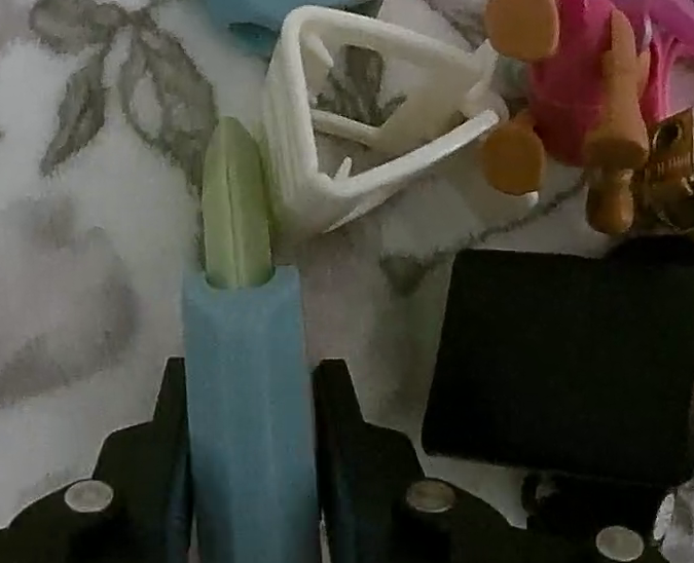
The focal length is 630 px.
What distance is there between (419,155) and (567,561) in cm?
6.3

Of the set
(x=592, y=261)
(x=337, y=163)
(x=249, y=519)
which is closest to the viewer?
(x=249, y=519)

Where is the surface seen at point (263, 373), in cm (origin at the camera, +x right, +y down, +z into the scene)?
(-1.2, 1.4, 9.2)

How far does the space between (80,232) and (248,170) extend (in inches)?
1.90

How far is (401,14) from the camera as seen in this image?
5.84 inches

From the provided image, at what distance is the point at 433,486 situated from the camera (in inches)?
3.38

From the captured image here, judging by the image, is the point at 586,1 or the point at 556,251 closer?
the point at 586,1

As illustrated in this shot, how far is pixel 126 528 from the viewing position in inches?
3.02

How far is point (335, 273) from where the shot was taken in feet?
0.450

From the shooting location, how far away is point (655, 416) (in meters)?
0.098

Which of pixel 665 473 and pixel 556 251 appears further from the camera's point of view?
pixel 556 251

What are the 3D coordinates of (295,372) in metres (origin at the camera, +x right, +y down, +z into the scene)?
(-0.008, 0.014, 0.094)

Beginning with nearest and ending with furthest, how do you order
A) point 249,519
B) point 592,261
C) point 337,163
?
point 249,519 → point 592,261 → point 337,163

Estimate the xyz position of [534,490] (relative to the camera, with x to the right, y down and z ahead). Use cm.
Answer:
(4.3, 4.7, 13.3)

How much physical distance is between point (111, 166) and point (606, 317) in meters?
0.105

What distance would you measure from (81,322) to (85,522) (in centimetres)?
6.1

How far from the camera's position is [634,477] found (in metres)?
0.099

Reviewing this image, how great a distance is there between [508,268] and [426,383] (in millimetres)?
34

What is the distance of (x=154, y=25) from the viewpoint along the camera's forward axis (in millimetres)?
135

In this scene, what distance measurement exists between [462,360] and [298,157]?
5.2cm

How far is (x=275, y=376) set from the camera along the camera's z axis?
0.304 ft

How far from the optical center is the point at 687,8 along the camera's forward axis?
0.397 ft

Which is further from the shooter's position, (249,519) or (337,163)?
(337,163)
